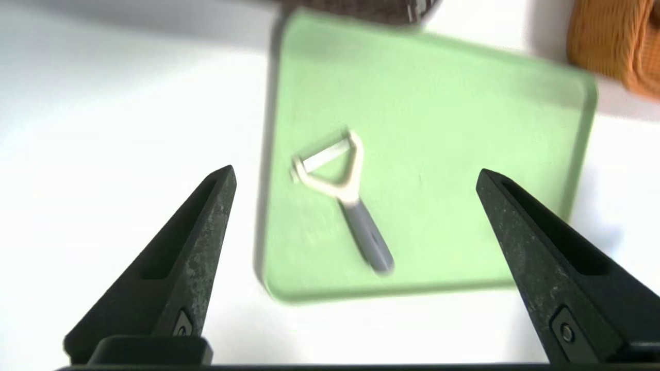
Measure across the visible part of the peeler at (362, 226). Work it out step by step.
Actual size ≈ 13.8 cm
Edge pixels: (324, 149), (386, 272)
Apparent size = √((386 - 324)² + (272 - 149)²) = 138 px
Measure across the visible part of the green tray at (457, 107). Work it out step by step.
Actual size ≈ 27.1 cm
Edge pixels: (397, 294), (445, 37)
Apparent size = √((445 - 397)² + (294 - 37)²) = 261 px
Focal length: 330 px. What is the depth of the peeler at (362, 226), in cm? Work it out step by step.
Depth = focal length · actual size / apparent size = 330 · 13.8 / 138 = 33.0 cm
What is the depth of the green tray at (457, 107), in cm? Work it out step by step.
Depth = focal length · actual size / apparent size = 330 · 27.1 / 261 = 34.3 cm
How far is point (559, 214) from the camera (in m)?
0.43
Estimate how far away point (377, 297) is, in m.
0.35
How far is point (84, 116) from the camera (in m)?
0.25
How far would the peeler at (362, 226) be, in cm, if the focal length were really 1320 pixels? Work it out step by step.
Depth = focal length · actual size / apparent size = 1320 · 13.8 / 138 = 132.0 cm
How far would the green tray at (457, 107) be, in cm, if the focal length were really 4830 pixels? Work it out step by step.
Depth = focal length · actual size / apparent size = 4830 · 27.1 / 261 = 501.5 cm
